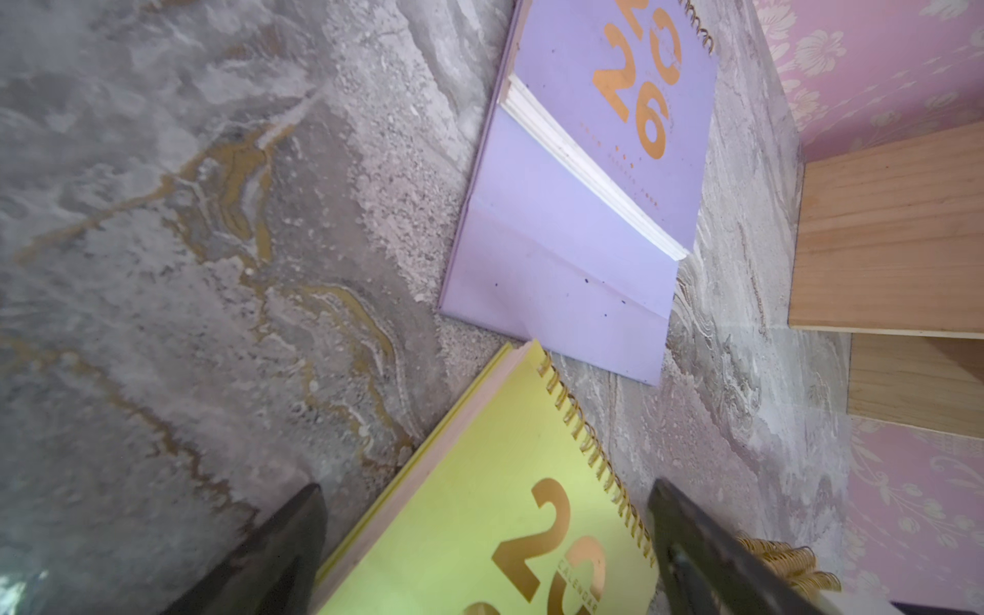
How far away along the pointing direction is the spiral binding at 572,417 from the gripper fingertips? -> 0.047 m
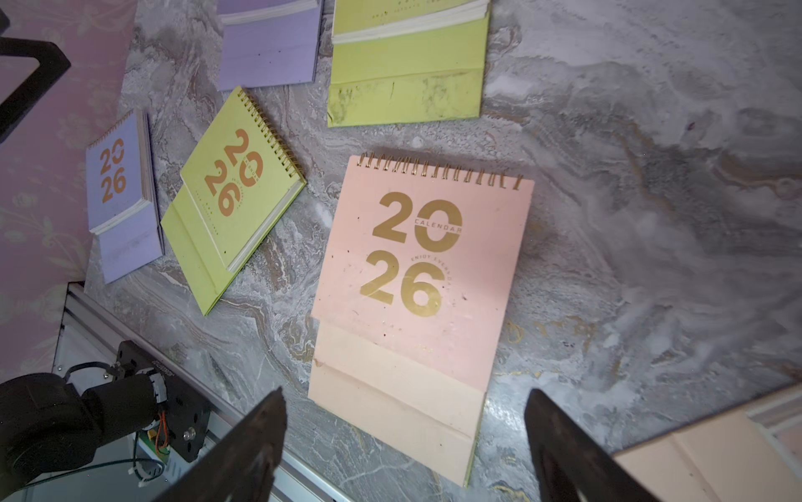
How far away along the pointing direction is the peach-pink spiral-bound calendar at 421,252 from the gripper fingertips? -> 0.122 m
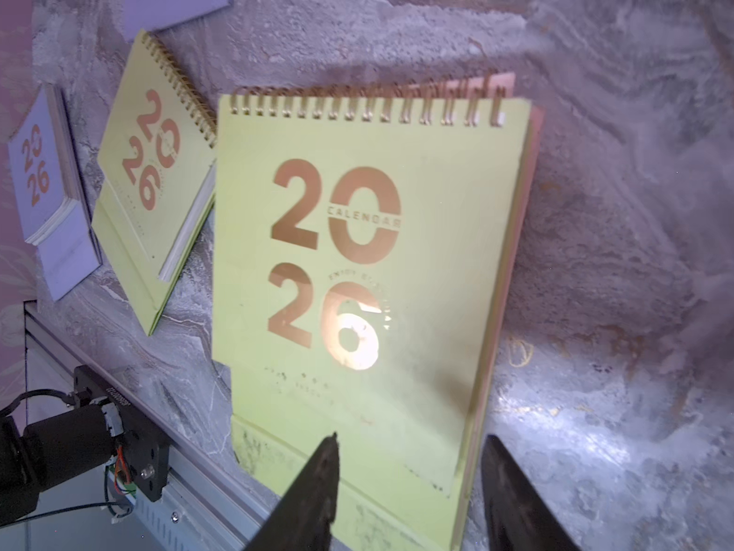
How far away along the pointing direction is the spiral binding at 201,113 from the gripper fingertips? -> 0.203 m
